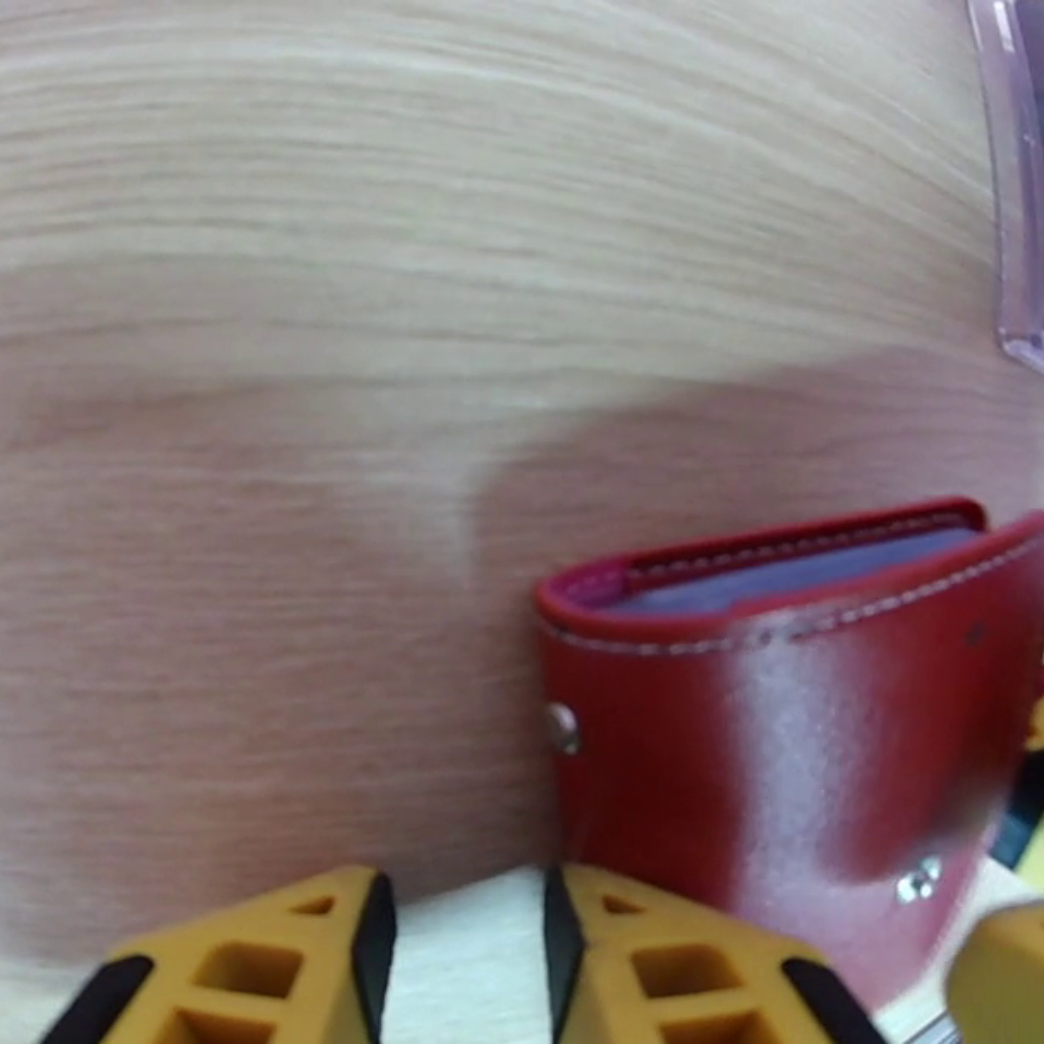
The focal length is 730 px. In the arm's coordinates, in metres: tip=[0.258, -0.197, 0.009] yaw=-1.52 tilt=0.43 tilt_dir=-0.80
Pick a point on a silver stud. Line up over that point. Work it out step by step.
Silver stud: at (562, 720)
Going straight down, the gripper lands at: (459, 870)
Error right in the picture ~ 0.010 m
Error up in the picture ~ 0.027 m
Picture right, in the arm's axes = (cos(yaw), sin(yaw)) = (cos(-1.52), sin(-1.52)) = (0.051, -0.999)
Picture up, in the arm's axes = (-sin(yaw), cos(yaw)) = (0.999, 0.051)
Move = error right * picture right + error up * picture up = 0.010 * (0.051, -0.999) + 0.027 * (0.999, 0.051) = (0.027, -0.009) m
Goal = tip + move = (0.258, -0.197) + (0.027, -0.009) = (0.285, -0.206) m
Length of the move = sqrt(0.027**2 + (-0.009)**2) = 0.028 m
Lined up to begin with (within 0.02 m)? 0.028 >= 0.02, so no
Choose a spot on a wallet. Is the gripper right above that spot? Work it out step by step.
Wallet: at (790, 711)
Going straight down, the gripper lands at: (459, 870)
Error right in the picture ~ 0.027 m
Error up in the picture ~ 0.034 m
Picture right, in the arm's axes = (cos(yaw), sin(yaw)) = (cos(-1.52), sin(-1.52)) = (0.051, -0.999)
Picture up, in the arm's axes = (-sin(yaw), cos(yaw)) = (0.999, 0.051)
Move = error right * picture right + error up * picture up = 0.027 * (0.051, -0.999) + 0.034 * (0.999, 0.051) = (0.035, -0.025) m
Goal = tip + move = (0.258, -0.197) + (0.035, -0.025) = (0.293, -0.222) m
Length of the move = sqrt(0.035**2 + (-0.025)**2) = 0.043 m
Lined up (within 0.02 m)? 0.043 >= 0.02, so no
